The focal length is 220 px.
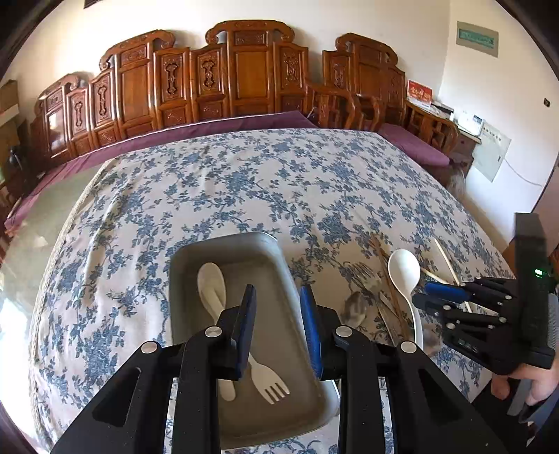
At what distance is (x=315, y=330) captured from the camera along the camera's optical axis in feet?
0.267

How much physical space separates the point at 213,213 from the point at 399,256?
0.966 ft

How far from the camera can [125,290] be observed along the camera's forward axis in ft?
0.763

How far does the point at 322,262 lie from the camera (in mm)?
283

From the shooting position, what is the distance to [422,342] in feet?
0.597

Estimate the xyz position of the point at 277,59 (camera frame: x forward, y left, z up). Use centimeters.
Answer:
(93.7, 0.7, 104.1)

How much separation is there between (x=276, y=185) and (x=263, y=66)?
105.1 centimetres

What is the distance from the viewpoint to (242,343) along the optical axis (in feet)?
0.251

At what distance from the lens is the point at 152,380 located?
0.160 feet

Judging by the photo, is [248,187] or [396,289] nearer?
[396,289]

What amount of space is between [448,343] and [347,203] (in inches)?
11.80

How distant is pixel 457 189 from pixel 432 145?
54.5cm

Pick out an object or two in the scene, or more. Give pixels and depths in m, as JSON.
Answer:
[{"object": "white fork", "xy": [271, 384], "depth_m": 0.175}, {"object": "grey tray", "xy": [196, 251], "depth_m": 0.234}, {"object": "large white spoon", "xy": [405, 272], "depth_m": 0.259}, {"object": "metal fork", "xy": [360, 271], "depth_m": 0.277}, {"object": "tablecloth", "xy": [245, 175], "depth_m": 0.424}]

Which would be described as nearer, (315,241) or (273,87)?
(315,241)

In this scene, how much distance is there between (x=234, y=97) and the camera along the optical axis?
1.026 m

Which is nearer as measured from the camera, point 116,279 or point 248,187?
point 116,279

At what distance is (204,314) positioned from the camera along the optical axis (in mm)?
223

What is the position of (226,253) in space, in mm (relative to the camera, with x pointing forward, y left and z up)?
(250, 63, -19)
